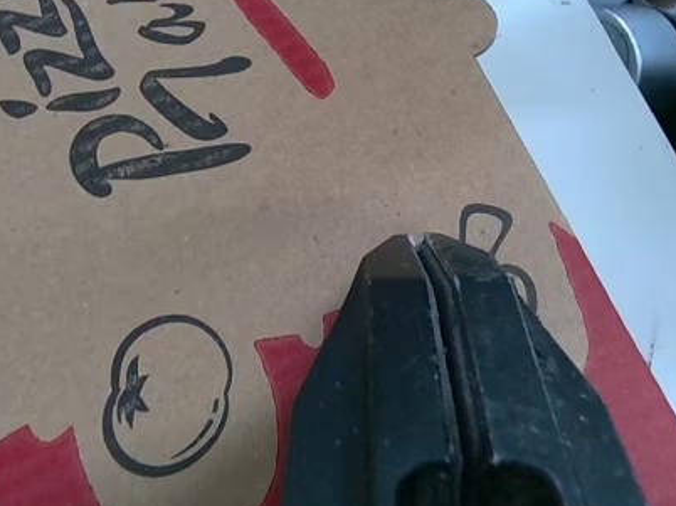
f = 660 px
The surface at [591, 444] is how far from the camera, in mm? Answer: The surface at [591, 444] lies at roughly 62 mm from the camera.
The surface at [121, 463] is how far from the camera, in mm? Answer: The surface at [121, 463] lies at roughly 101 mm from the camera.
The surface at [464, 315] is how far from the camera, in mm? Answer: The surface at [464, 315] lies at roughly 71 mm from the camera.
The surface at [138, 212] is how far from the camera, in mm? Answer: The surface at [138, 212] lies at roughly 114 mm from the camera.
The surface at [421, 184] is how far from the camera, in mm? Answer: The surface at [421, 184] lies at roughly 111 mm from the camera.
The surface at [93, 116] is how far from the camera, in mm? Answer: The surface at [93, 116] lies at roughly 122 mm from the camera.
